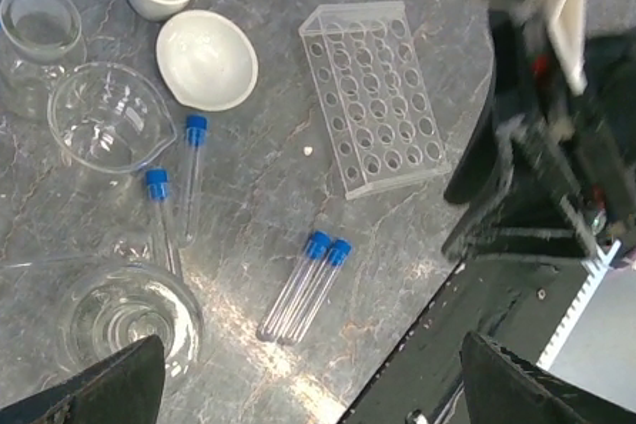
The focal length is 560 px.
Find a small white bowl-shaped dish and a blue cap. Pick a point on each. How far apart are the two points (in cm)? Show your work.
Small white bowl-shaped dish: at (206, 57), depth ≈ 36.2 cm
Blue cap: at (156, 177), depth ≈ 34.6 cm
Difference in the image plane ≈ 8.5 cm
Depth difference = 36.2 - 34.6 = 1.6 cm
Total distance = √(difference in the image plane² + depth difference²) = √(8.5² + 1.6²) = 8.6 cm
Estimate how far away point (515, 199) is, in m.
0.25
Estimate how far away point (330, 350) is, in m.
0.40
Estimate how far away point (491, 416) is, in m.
0.12
